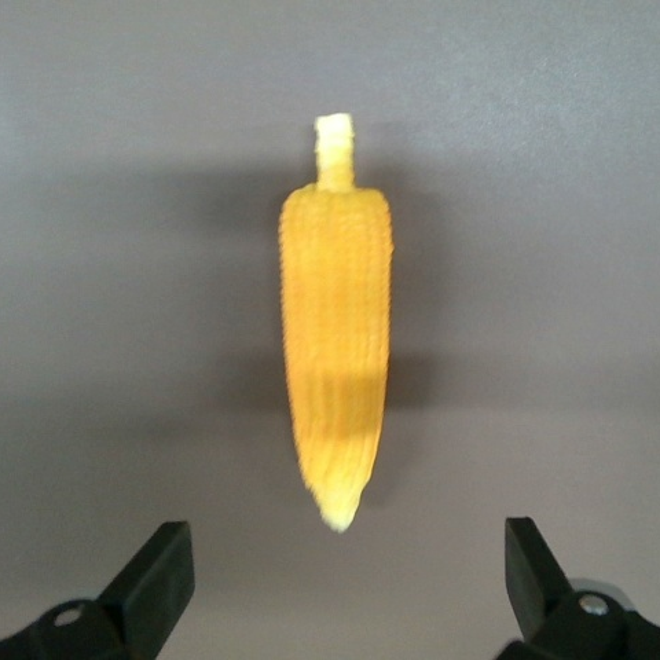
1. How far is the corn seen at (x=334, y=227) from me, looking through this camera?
0.214m
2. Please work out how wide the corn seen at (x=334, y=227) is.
0.046m
